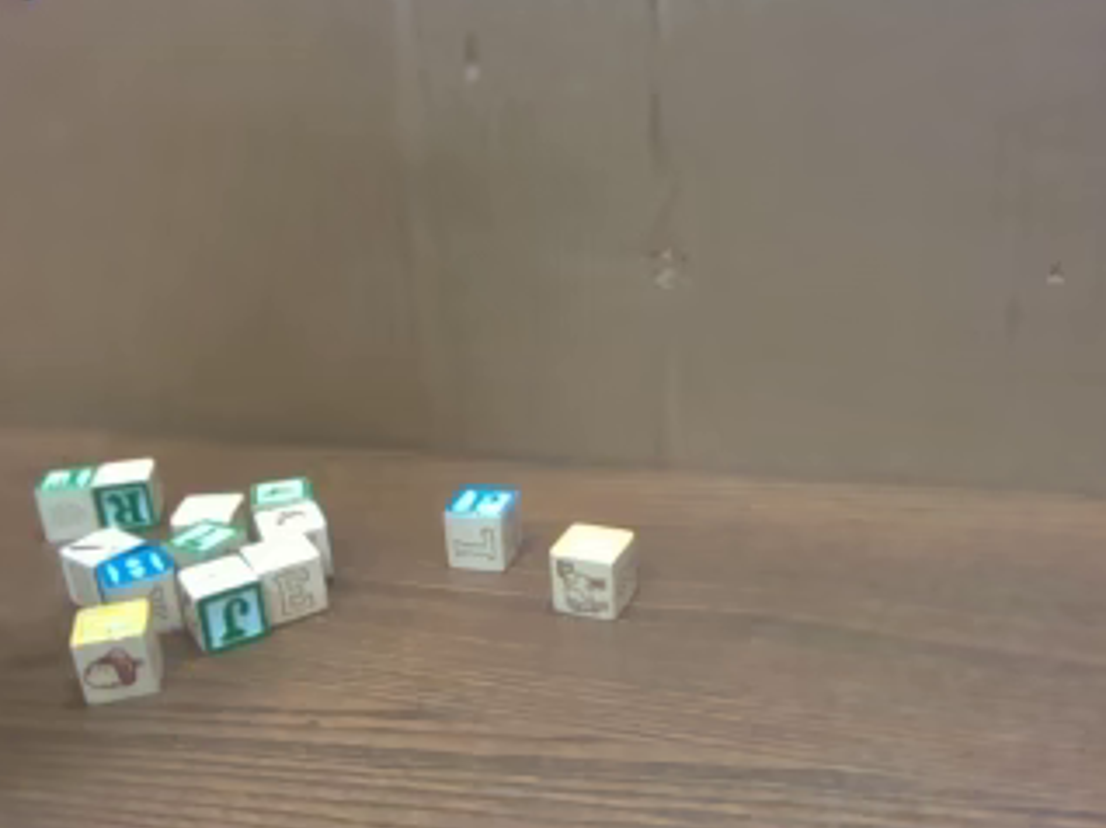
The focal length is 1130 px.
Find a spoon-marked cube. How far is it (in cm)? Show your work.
Location: (116, 631)
Opposite edges: (107, 608), (126, 697)
Span in the image = √((126 − 107)² + (697 − 608)²) = 91 px
True span ≈ 3.8 cm
Depth = focal length × true span ÷ span in the image = 1130 × 3.8 ÷ 91 = 47.2 cm
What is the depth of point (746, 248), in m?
0.58
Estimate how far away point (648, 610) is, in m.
0.51
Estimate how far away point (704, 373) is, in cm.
62.0
